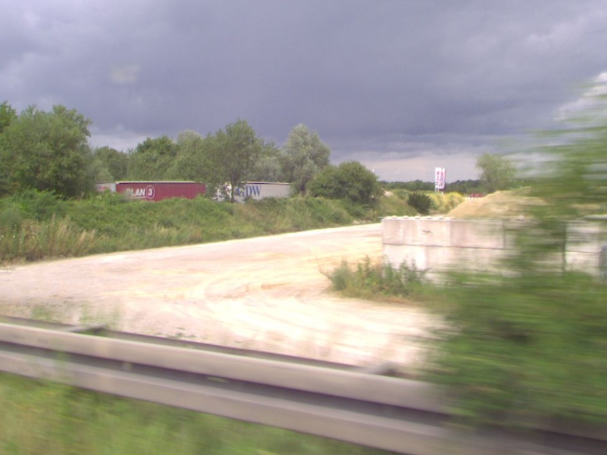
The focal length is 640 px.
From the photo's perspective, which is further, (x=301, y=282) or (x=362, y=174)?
(x=362, y=174)

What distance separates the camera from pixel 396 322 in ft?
54.5

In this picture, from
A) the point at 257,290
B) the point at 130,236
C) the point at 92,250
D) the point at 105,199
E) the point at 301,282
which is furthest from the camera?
the point at 105,199

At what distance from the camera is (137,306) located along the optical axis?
19230mm

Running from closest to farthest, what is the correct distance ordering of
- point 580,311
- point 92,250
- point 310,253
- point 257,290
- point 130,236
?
1. point 580,311
2. point 257,290
3. point 310,253
4. point 92,250
5. point 130,236

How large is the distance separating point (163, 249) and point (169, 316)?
2608 centimetres

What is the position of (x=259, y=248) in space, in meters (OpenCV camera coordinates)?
(-2.93, 1.31, 41.78)

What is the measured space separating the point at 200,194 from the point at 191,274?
33905 mm

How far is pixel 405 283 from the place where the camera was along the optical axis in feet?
67.7

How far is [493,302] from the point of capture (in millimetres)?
18387

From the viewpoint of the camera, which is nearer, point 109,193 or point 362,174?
point 109,193

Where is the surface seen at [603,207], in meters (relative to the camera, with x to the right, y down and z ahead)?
(1.09, -0.07, 2.37)

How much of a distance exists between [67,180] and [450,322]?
136ft

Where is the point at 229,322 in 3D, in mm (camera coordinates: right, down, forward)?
(-1915, 2353, 16493)

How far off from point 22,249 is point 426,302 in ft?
84.9

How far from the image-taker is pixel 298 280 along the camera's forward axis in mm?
25558

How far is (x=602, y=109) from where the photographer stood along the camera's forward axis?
2.19m

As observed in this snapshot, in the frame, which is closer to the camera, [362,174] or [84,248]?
[84,248]

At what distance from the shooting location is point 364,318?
56.6 ft

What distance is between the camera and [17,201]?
40373 mm

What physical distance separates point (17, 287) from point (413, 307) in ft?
49.1

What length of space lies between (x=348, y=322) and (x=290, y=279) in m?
9.89

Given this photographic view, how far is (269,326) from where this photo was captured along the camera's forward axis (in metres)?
16.0
